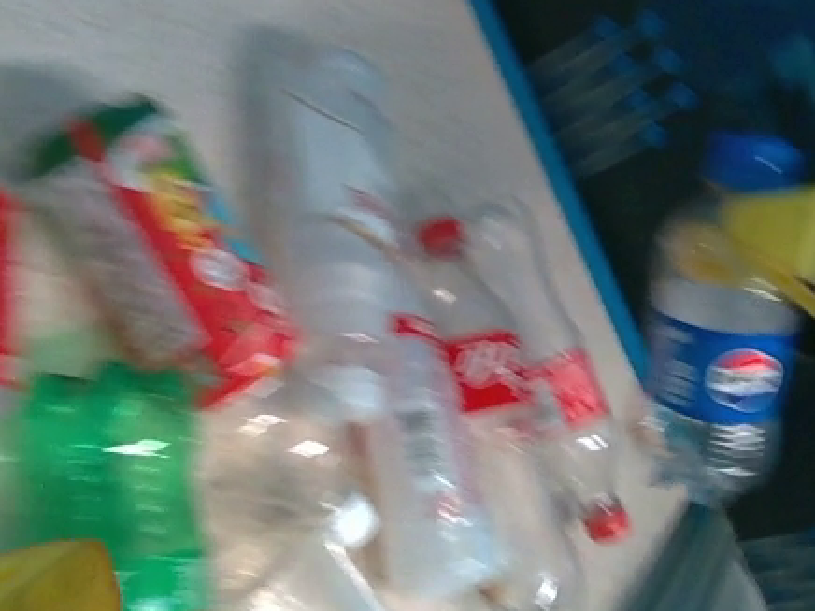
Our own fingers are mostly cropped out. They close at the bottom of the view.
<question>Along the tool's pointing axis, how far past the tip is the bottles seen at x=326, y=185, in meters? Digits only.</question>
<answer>0.283</answer>
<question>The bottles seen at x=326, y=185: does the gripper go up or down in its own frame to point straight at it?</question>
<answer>down</answer>
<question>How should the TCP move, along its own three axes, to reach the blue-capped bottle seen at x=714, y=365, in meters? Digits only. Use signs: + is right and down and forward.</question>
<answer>0.098, 0.080, 0.190</answer>
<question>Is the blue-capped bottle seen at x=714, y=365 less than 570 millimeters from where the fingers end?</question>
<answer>yes</answer>
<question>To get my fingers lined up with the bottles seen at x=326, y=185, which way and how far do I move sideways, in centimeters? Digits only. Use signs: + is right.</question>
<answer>-7.5</answer>
